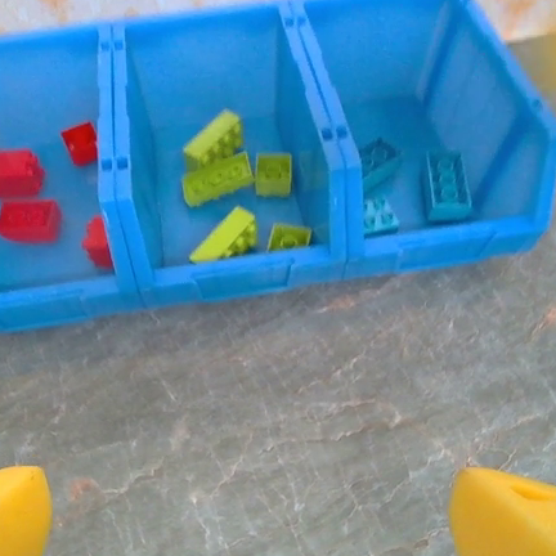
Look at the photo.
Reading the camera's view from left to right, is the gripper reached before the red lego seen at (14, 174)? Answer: no
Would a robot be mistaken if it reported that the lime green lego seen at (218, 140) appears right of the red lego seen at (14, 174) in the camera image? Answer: no
